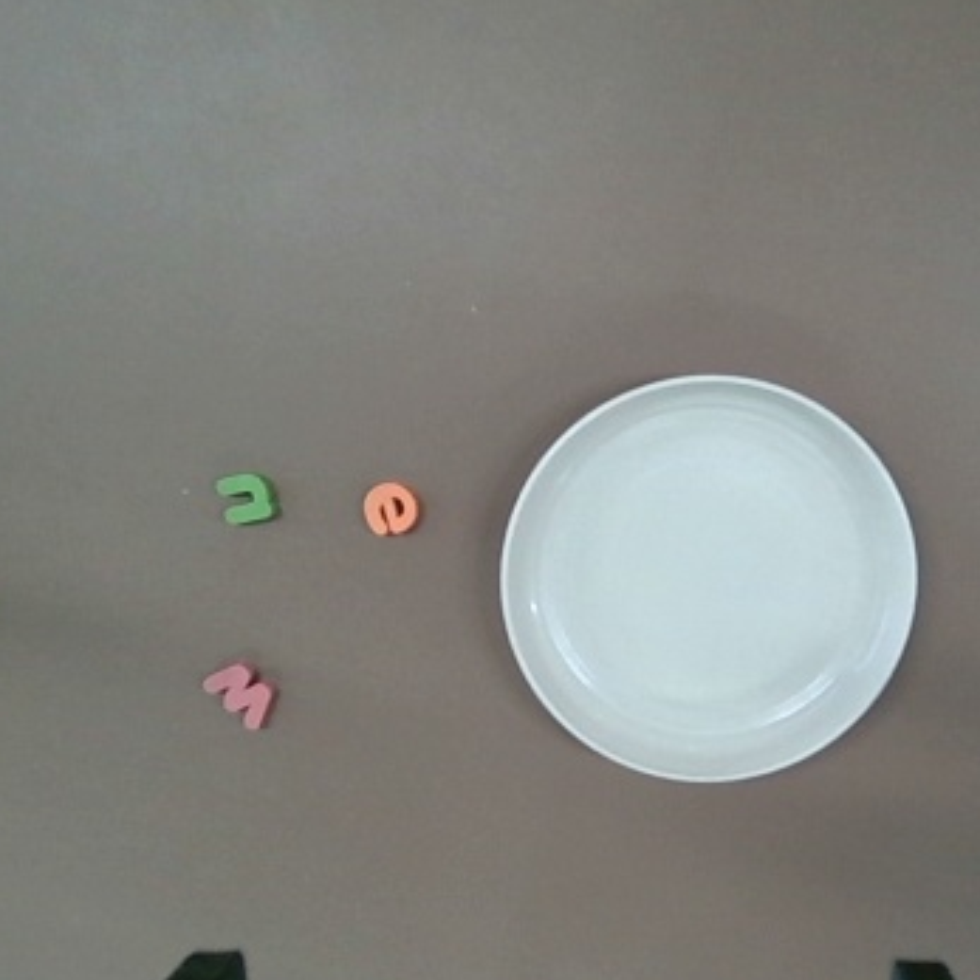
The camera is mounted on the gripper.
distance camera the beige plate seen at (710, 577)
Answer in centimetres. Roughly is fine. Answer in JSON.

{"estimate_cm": 54}

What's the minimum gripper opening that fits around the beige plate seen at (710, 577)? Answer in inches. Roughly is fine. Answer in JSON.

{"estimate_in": 8}

